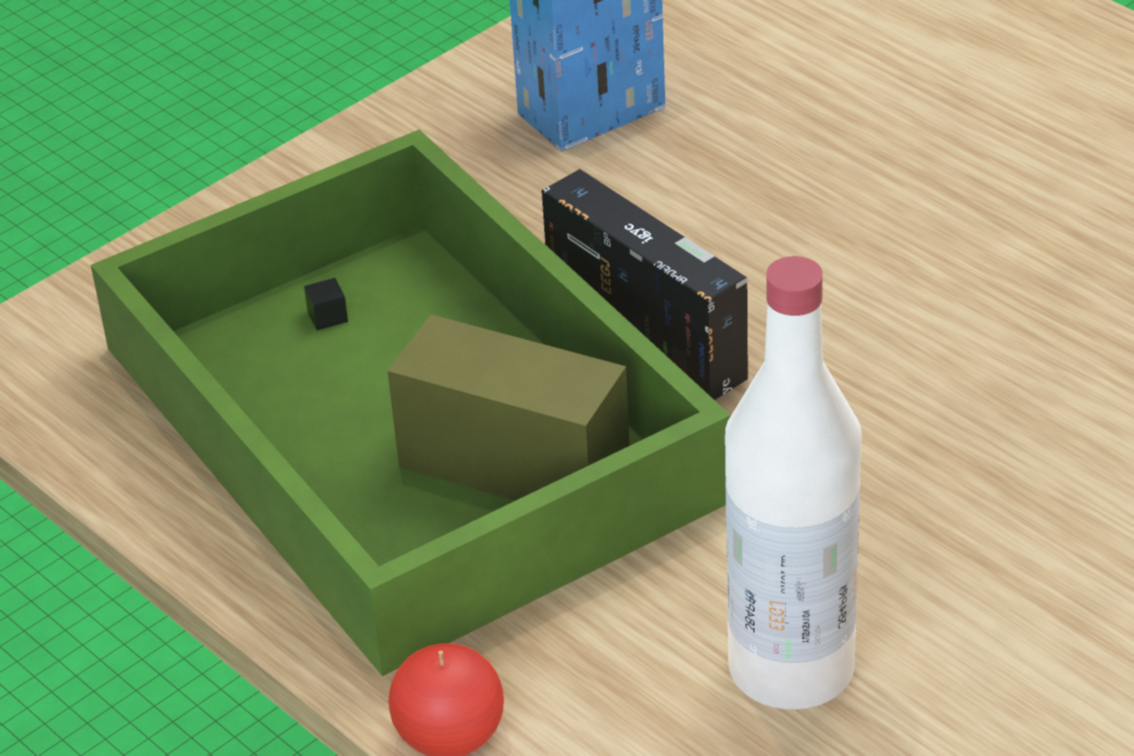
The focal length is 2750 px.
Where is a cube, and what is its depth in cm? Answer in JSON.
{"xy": [326, 304], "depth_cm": 190.2}
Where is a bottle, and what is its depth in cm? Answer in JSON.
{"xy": [792, 509], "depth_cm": 152.4}
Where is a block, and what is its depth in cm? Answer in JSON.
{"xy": [502, 409], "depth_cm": 172.4}
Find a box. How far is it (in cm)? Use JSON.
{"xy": [653, 279], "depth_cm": 182.1}
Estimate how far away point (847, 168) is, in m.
2.030
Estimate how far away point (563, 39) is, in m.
2.001
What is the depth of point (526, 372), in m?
1.741
